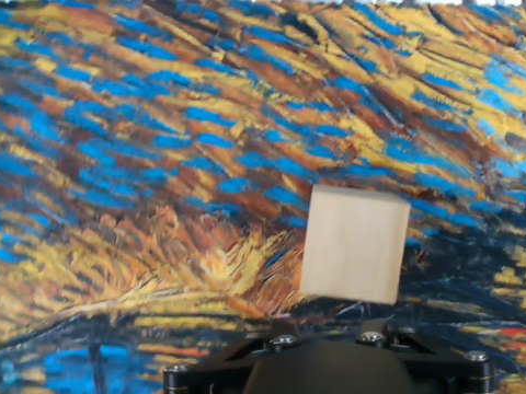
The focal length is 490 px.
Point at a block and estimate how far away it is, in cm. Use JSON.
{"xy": [354, 243], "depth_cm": 29.9}
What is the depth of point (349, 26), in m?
0.341
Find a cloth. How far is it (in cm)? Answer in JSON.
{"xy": [141, 164], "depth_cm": 34.6}
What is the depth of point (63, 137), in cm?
34.2
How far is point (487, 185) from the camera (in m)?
0.358
